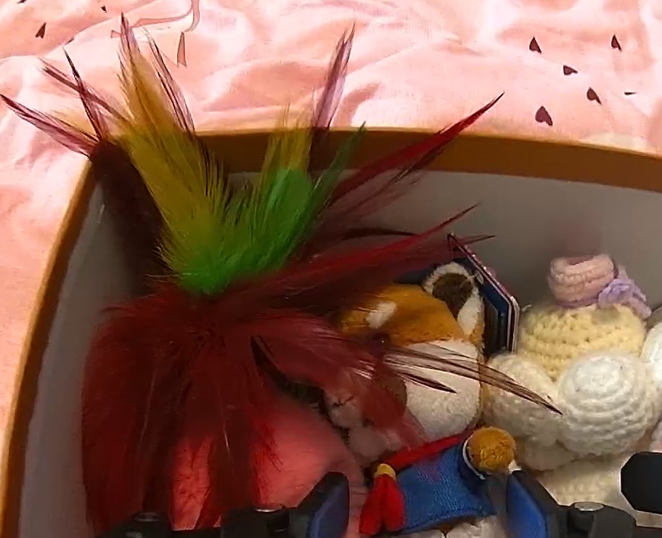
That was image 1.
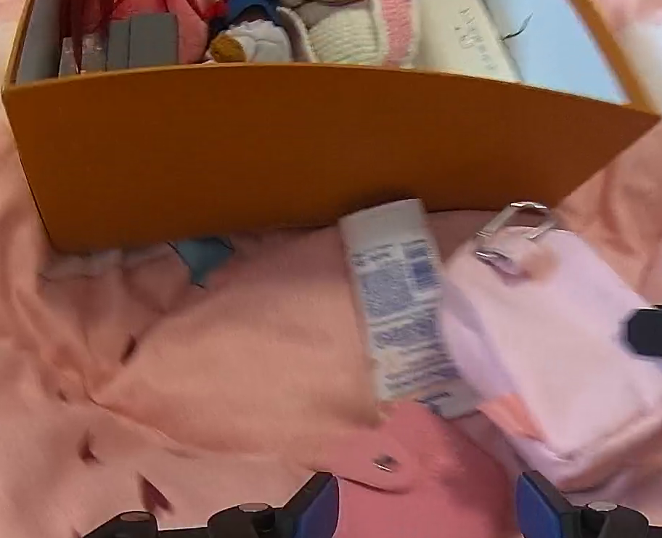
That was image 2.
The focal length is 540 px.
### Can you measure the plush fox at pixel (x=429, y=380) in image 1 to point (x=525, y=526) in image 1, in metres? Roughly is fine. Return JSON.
{"value_m": 0.06}

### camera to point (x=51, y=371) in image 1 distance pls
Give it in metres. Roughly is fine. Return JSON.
{"value_m": 0.13}

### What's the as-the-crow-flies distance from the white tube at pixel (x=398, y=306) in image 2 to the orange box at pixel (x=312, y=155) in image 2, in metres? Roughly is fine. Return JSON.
{"value_m": 0.09}

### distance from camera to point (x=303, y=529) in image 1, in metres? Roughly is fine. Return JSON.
{"value_m": 0.09}

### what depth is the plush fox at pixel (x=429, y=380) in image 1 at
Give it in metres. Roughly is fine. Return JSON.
{"value_m": 0.16}

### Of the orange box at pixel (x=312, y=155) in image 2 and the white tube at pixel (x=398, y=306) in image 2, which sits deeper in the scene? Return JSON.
{"value": "white tube"}

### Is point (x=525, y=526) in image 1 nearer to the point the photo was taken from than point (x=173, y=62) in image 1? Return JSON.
{"value": true}

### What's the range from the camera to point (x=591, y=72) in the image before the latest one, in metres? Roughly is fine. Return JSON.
{"value_m": 0.36}

